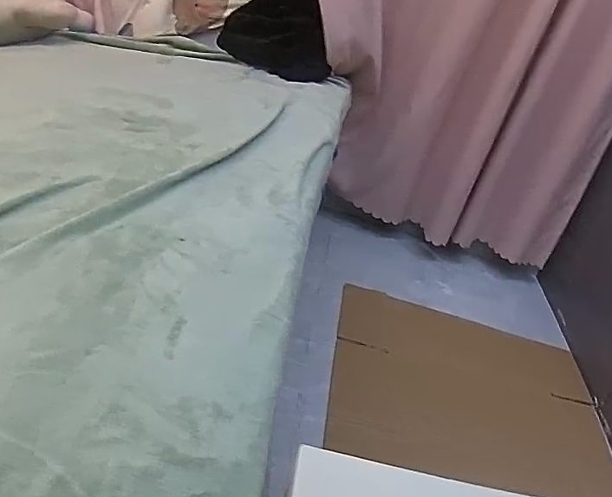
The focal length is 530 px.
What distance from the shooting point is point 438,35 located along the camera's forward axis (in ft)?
4.631

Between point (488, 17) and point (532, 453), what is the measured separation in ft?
3.820

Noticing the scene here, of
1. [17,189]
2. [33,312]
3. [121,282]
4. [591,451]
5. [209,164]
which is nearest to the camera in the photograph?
[33,312]

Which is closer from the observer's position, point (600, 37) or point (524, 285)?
point (600, 37)

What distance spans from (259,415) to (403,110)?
4.370 ft

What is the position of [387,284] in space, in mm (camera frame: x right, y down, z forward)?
(225, 99, 1459)

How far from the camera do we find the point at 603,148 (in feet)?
4.849

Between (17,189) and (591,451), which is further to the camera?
(591,451)

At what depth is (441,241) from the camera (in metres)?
1.664

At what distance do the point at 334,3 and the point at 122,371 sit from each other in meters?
1.204

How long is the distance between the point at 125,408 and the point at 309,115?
81.4 cm

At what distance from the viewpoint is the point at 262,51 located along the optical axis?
51.59 inches

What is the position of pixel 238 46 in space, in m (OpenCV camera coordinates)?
(-0.193, -0.536, 1.327)

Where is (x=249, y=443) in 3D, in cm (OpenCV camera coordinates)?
(-3.8, 11.8, 31.4)

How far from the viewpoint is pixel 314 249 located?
1.532m

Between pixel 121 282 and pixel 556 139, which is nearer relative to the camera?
pixel 121 282

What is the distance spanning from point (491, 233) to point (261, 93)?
0.941 metres

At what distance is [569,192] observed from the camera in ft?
5.083

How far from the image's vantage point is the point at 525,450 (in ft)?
3.237

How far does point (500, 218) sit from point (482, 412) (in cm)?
76.5

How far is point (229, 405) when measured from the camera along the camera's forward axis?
1.105 ft

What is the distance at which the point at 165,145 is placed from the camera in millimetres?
717

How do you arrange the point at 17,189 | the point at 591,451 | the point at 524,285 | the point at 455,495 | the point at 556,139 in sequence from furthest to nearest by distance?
the point at 524,285 → the point at 556,139 → the point at 591,451 → the point at 17,189 → the point at 455,495
